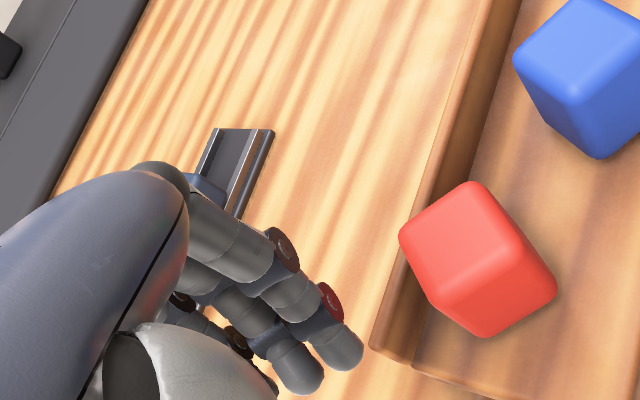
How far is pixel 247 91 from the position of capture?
21.33 inches

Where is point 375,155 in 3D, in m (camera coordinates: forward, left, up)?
(0.422, -0.039, 0.031)

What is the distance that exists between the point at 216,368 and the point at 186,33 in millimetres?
602

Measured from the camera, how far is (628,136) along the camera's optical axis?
27.3 cm

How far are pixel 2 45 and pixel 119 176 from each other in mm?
849

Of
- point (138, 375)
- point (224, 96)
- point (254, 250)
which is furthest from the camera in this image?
point (224, 96)

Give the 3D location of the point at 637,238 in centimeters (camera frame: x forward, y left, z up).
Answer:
(26.1, -13.8, -1.7)

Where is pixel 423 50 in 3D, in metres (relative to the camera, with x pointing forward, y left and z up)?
(0.439, -0.076, 0.109)

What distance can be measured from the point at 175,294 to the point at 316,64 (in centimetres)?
34.8

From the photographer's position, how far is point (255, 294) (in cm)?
17.7

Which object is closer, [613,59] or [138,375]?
[138,375]

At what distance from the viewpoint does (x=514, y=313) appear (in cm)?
26.1

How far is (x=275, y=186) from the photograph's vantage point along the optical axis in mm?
467

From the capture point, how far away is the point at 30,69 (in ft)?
2.715

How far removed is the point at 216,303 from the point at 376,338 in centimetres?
10.6

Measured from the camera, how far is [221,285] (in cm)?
18.7

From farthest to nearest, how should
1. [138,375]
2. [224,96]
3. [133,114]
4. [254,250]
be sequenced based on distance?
[133,114], [224,96], [254,250], [138,375]

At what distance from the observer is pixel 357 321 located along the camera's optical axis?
14.65 inches

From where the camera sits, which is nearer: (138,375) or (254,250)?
(138,375)

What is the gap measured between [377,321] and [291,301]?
0.108 metres

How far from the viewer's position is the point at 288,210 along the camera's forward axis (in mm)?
448

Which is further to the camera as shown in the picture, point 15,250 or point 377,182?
point 377,182

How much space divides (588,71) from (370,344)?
14.8 centimetres
